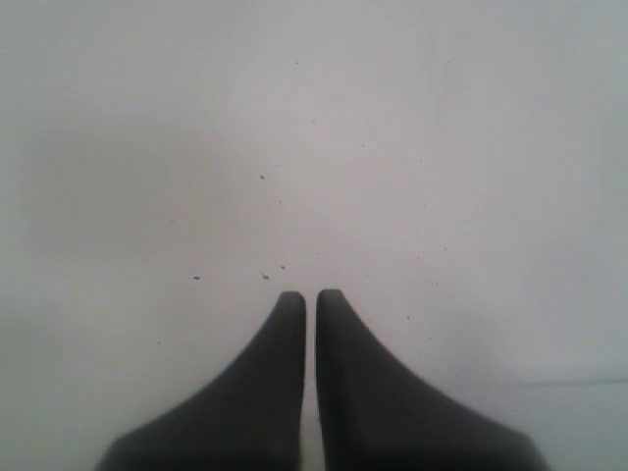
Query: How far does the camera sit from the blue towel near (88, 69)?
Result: The camera can't see the blue towel from here.
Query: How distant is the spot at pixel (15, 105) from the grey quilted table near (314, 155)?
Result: I'd need a view that shows the grey quilted table, and this one doesn't.
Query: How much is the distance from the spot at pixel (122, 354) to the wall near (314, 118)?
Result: Somewhere around 0.340m.
